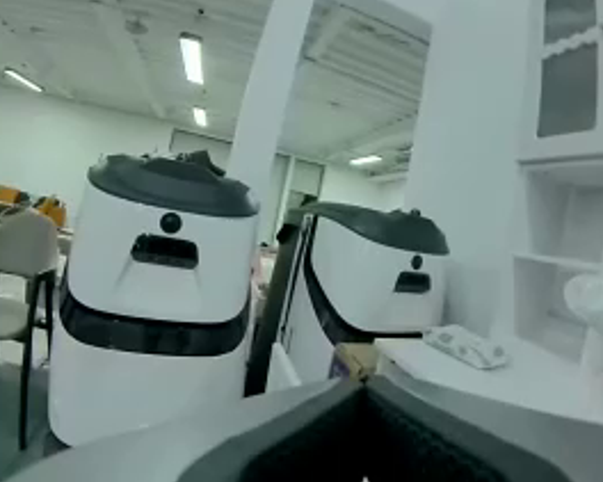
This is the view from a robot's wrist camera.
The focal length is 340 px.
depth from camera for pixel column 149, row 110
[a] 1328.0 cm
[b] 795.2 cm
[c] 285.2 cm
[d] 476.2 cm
[d] 476.2 cm

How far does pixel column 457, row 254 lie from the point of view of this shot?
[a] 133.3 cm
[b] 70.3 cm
[a] 133.3 cm

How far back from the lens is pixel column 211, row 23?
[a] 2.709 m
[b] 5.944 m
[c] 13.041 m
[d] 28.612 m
[a] 2.709 m

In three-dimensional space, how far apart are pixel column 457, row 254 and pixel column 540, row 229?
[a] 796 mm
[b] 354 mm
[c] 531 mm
[c] 531 mm

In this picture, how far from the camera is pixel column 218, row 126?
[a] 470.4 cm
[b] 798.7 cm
[a] 470.4 cm

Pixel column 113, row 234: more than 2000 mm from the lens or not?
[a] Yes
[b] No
[b] No

